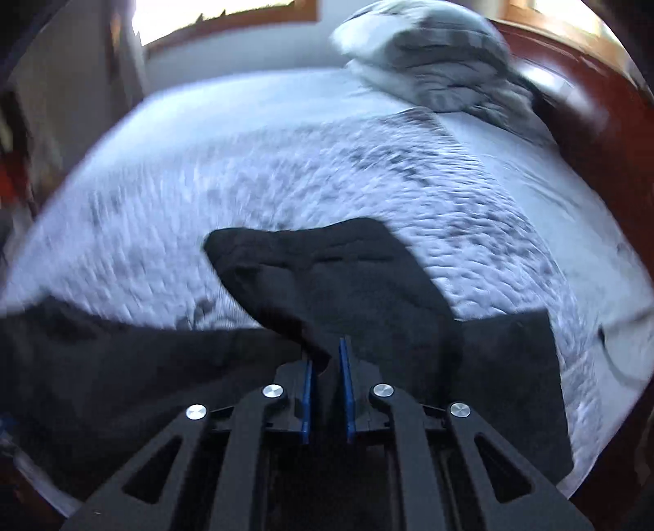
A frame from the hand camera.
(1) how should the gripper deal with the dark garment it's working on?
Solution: Pinch it by an edge and lift slowly, so the fabric doesn't bunch up or catch in the jaws.
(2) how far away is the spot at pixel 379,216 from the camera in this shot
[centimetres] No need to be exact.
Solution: 29 cm
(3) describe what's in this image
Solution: A wrist view of black gripper jaws at a dark piece of clothing spread on a bed with a pale quilted cover, with folded bedding at the far end and windows behind.
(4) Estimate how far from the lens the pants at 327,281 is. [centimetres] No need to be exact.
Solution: 22 cm
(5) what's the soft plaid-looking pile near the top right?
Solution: It's a stack of folded bedding, such as a blanket or pillows.
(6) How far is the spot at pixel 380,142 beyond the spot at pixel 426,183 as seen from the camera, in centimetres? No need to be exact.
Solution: 9 cm
